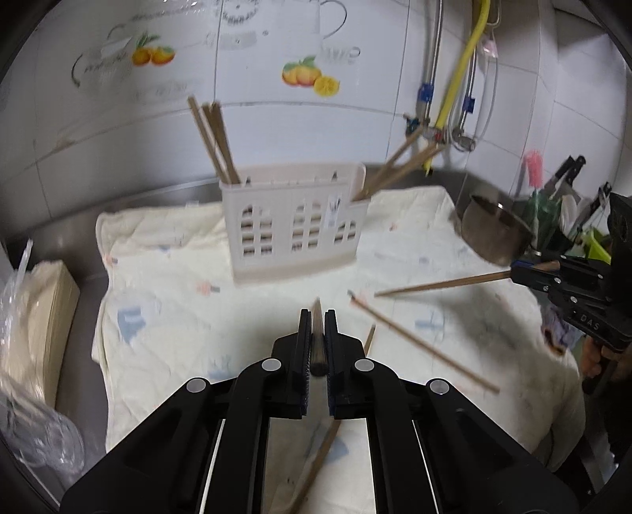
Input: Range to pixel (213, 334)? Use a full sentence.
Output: The camera sees pixel (213, 334) at a depth of 0.252 metres.
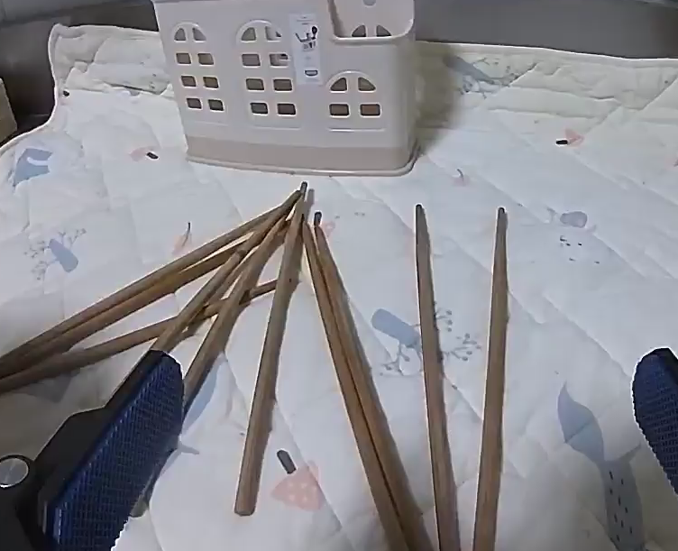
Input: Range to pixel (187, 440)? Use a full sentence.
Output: The camera sees pixel (187, 440) at a depth of 0.254 metres.
